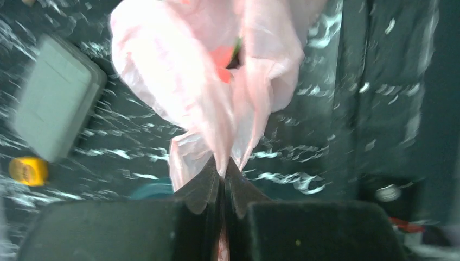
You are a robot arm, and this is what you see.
**Question:** I'd like to know the width of the grey case. [cm] Leave out the unit.
**Answer:** 13.0

**Question:** From this vantage point, how far off is the grey case, in cm? Leave out the unit.
**Answer:** 39.0

**Question:** What is the maximum extent of the grey case, in cm? Leave out the unit.
**Answer:** 20.3

